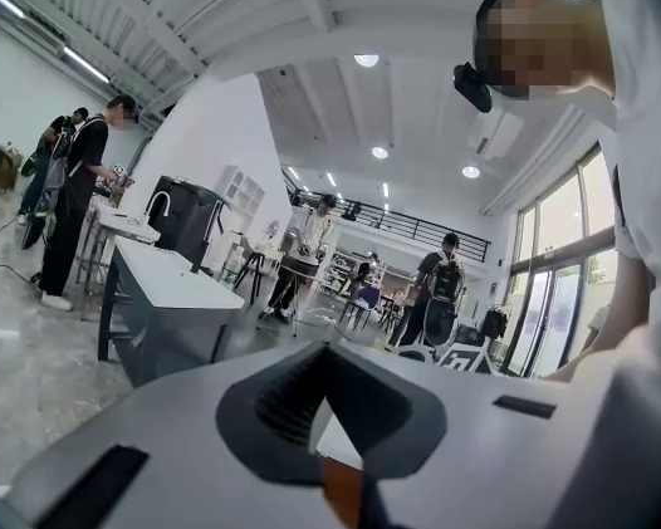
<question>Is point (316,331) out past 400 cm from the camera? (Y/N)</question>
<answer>N</answer>
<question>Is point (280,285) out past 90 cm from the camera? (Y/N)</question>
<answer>Y</answer>
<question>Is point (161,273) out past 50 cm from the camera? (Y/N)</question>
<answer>Y</answer>
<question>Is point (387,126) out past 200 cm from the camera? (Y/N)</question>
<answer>Y</answer>
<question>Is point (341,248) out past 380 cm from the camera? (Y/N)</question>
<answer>Y</answer>
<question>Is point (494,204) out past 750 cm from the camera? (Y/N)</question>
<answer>N</answer>
